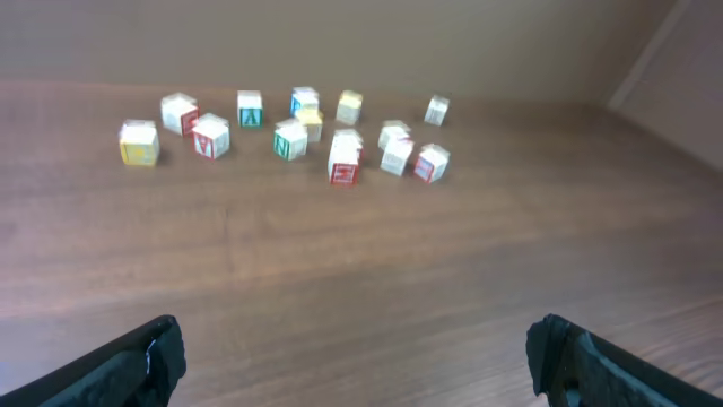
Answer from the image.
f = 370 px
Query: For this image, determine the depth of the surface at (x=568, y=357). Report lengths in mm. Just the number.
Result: 83
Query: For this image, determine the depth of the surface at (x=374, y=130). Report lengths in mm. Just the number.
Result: 560
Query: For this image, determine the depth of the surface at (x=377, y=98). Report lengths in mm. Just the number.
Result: 655
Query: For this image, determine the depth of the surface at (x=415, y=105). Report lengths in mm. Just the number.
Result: 667
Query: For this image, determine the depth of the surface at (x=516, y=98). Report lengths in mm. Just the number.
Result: 814
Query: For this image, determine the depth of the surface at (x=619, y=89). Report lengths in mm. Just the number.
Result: 909
